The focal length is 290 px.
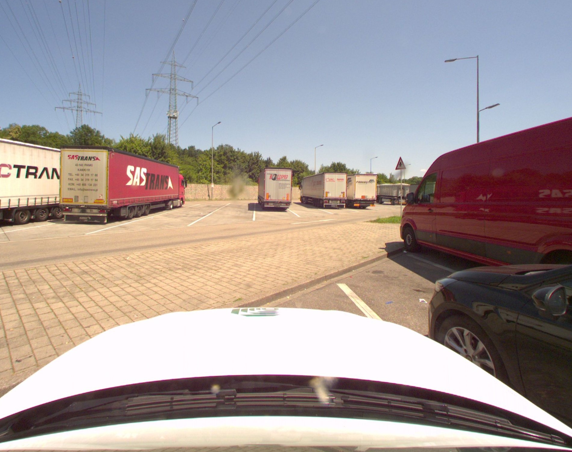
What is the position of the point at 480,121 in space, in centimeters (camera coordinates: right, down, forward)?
(1486, -812, 2404)

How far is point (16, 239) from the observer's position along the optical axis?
976 centimetres

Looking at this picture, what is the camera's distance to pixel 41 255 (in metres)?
6.93

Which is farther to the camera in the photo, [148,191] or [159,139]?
[159,139]

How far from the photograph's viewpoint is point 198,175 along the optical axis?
48385mm

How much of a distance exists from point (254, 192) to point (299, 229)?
42.9 metres

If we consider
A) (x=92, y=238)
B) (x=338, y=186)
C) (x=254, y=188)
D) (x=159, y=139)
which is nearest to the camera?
(x=92, y=238)

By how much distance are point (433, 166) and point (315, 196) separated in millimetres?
29571

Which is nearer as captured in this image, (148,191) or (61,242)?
(61,242)

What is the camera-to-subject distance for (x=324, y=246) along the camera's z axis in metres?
8.46

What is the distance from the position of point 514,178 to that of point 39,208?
19327mm

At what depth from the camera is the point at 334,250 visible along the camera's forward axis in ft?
26.2

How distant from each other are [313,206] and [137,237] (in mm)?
28957

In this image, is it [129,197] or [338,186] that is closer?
[129,197]

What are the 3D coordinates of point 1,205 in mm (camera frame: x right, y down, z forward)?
(-12935, -880, 11773)

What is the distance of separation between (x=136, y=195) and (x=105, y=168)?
4.09 m

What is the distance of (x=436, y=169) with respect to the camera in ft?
23.9

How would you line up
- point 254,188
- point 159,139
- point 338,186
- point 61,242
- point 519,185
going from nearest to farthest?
point 519,185, point 61,242, point 338,186, point 159,139, point 254,188

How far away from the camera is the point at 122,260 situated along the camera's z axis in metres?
6.03

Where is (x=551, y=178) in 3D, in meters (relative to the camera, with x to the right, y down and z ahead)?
(3.51, -0.66, 4.34)

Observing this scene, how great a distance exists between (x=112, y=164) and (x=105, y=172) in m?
0.91

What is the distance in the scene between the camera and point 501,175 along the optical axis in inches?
205

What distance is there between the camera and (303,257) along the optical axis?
6978mm
